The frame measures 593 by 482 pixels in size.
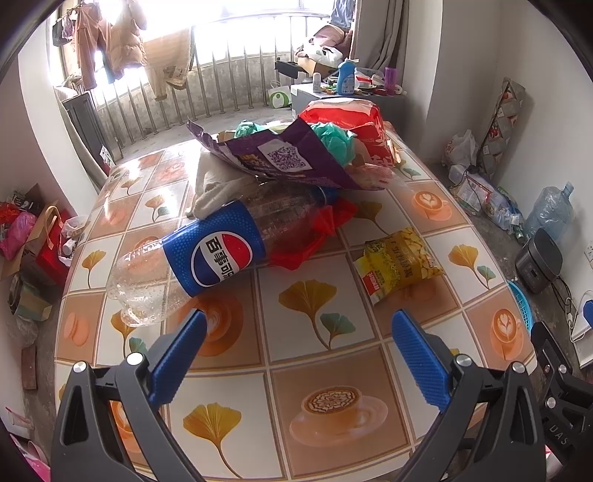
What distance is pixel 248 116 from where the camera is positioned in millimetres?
1770

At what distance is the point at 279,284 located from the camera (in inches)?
8.22

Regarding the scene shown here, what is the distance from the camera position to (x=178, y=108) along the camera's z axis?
1705mm

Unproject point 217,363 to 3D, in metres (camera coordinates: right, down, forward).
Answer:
(-0.065, 0.093, 0.162)

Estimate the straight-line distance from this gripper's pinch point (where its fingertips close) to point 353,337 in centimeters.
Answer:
7.5

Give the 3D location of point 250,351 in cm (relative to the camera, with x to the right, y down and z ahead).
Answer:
(-3.8, 8.3, 17.0)

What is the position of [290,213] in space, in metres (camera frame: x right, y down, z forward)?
(-0.007, -0.034, 0.217)

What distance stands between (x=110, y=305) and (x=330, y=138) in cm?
29.6

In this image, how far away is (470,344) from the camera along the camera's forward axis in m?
0.15

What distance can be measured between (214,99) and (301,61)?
971mm

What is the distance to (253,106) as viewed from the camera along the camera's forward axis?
76.98 inches

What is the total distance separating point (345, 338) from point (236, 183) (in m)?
0.17

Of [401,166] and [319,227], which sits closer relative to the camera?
[319,227]

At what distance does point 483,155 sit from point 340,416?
1.67 metres

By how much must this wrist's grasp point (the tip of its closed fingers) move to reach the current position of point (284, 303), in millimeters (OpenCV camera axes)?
(-11, 13, 67)

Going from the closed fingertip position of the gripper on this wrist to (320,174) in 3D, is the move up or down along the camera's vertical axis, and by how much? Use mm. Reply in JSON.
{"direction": "up", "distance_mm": 96}

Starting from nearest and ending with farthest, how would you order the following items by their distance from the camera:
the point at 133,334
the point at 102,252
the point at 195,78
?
1. the point at 133,334
2. the point at 102,252
3. the point at 195,78

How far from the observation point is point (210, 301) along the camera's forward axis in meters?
0.20

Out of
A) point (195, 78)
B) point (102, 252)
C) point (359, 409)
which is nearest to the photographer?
point (359, 409)

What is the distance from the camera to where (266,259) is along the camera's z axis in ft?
0.73

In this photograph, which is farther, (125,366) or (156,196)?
(156,196)

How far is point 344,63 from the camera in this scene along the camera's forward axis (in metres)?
0.76

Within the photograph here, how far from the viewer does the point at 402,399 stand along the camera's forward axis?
0.14 metres

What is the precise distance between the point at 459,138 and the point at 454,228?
51.08 inches

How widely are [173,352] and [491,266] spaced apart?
1.039 ft

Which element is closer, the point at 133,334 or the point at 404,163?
the point at 133,334

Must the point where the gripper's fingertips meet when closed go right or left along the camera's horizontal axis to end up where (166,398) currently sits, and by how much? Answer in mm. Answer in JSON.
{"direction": "left", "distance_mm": 46}
